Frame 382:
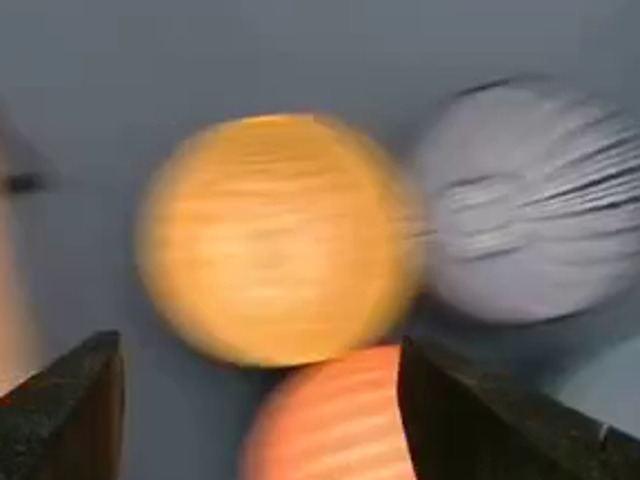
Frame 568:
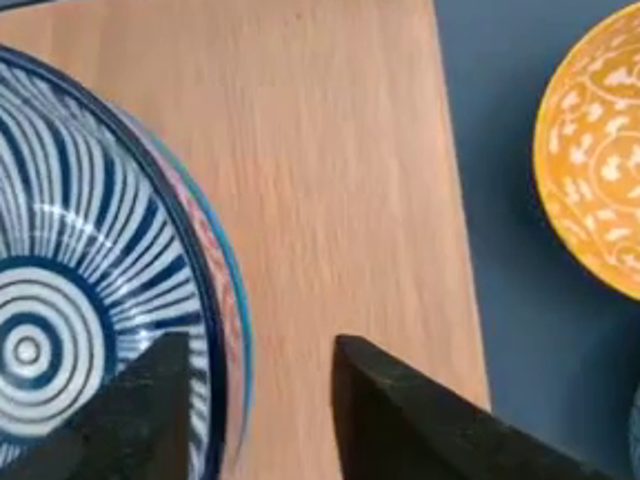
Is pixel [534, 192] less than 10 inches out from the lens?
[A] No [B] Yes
[A]
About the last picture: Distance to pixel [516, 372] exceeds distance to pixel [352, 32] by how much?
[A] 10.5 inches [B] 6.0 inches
[B]
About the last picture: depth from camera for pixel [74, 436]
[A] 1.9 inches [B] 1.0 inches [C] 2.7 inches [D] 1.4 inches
[C]
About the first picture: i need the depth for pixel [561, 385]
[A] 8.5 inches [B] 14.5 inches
[B]
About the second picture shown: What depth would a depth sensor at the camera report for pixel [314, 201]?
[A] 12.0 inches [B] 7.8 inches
[B]
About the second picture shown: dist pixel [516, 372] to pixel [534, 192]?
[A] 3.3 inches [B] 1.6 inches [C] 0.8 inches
[A]
